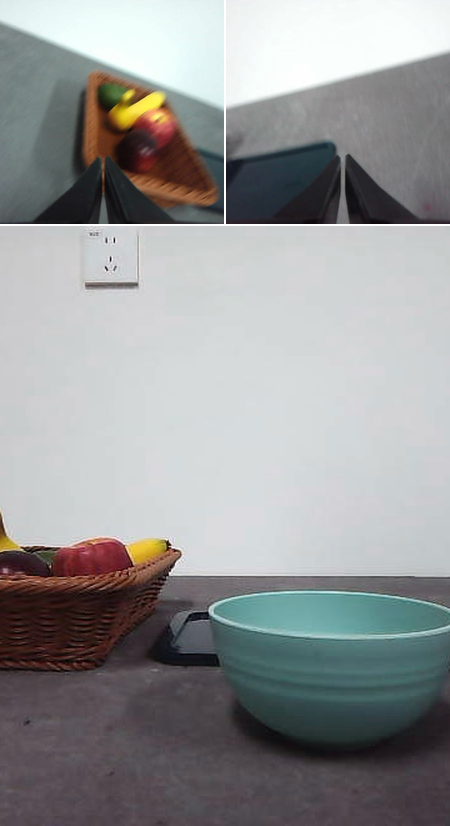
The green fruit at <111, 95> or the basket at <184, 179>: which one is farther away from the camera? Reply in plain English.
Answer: The farther one is the green fruit.
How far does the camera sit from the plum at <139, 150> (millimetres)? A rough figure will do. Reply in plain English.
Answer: Roughly 298 mm from the viewpoint.
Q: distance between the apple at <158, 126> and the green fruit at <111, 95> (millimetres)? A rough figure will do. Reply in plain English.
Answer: roughly 123 mm
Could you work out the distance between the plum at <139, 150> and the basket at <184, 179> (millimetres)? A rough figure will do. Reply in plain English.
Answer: ~97 mm
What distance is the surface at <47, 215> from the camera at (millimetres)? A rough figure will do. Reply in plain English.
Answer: Looks like 69 mm.
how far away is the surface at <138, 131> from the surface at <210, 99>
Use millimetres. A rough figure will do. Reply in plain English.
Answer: I'd say 646 mm.
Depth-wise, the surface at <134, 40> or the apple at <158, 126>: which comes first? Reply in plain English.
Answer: The apple at <158, 126> is closer to the camera.
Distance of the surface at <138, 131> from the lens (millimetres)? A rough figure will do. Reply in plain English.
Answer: 329 mm from the camera.
